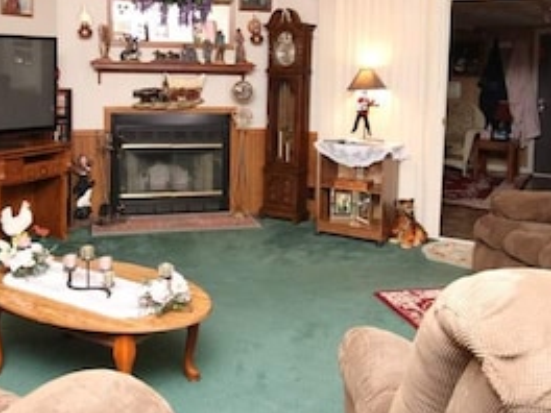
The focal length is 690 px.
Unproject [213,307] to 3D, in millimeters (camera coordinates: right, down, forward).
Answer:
(-337, 542, 3746)

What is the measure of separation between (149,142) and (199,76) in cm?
73

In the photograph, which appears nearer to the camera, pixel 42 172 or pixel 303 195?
pixel 42 172

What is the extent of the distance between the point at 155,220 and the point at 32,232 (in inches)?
41.0

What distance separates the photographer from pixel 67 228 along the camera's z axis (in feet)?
17.3

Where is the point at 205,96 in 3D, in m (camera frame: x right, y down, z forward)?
(-0.62, -0.96, 5.93)

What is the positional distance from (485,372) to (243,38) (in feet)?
17.6

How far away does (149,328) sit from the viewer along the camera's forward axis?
101 inches

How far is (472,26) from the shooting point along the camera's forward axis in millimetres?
8598

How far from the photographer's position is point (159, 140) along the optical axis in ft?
18.8

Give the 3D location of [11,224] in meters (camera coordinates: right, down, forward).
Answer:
(-1.20, 0.08, 3.10)

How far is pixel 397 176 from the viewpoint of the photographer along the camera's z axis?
5607 millimetres

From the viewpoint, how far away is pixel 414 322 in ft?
11.8

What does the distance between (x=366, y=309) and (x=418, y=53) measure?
8.34 feet

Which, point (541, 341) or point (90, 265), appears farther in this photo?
point (90, 265)

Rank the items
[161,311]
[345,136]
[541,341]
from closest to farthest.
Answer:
1. [541,341]
2. [161,311]
3. [345,136]

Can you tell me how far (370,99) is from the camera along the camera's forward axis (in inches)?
224

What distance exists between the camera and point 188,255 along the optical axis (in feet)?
15.6

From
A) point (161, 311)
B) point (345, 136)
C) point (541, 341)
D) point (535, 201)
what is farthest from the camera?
point (345, 136)

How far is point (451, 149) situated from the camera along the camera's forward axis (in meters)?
8.94

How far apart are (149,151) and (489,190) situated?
153 inches

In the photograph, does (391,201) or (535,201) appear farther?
(391,201)

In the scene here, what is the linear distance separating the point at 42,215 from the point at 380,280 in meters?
2.63
